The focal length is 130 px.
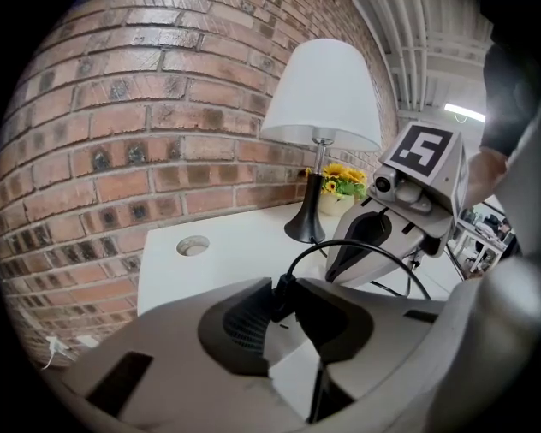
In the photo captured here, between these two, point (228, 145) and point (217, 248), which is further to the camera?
point (228, 145)

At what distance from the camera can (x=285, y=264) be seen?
19.7 centimetres

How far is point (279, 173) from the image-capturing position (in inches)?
15.14

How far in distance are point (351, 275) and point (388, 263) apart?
3.6 centimetres

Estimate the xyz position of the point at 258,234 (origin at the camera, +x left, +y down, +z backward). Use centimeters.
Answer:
(2.4, 3.7, -26.9)

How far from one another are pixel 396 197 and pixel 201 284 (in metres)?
0.24

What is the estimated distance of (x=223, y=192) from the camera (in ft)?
1.00

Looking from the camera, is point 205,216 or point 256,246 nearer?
point 256,246

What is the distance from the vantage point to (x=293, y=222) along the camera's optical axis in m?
0.28

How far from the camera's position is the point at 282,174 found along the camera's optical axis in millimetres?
393

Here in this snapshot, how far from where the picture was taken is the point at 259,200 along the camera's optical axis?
38.0 cm

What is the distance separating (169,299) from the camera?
0.387ft

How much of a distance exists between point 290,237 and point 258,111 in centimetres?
31.0

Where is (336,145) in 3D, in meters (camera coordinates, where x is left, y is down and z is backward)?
(-0.139, -0.152, -0.232)

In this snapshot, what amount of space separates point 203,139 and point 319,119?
9.00 inches

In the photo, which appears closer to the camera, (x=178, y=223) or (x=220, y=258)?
(x=220, y=258)

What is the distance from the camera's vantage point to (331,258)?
133mm

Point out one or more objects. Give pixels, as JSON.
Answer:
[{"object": "black plug", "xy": [282, 299]}, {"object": "power strip", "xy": [292, 371]}]
